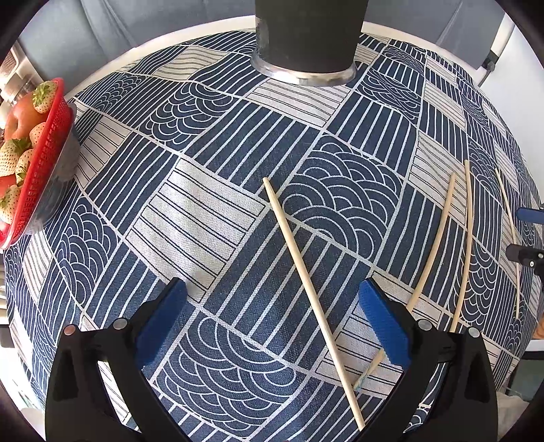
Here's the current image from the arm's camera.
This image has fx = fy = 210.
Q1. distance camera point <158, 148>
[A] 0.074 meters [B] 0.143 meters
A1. B

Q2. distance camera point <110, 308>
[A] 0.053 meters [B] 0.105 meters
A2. B

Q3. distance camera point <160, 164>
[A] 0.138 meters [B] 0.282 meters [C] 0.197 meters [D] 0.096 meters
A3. A

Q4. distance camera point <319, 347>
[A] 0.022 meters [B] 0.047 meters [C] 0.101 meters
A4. C

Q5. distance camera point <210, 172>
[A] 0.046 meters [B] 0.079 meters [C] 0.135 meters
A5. C

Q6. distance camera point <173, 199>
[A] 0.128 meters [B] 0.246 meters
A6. A

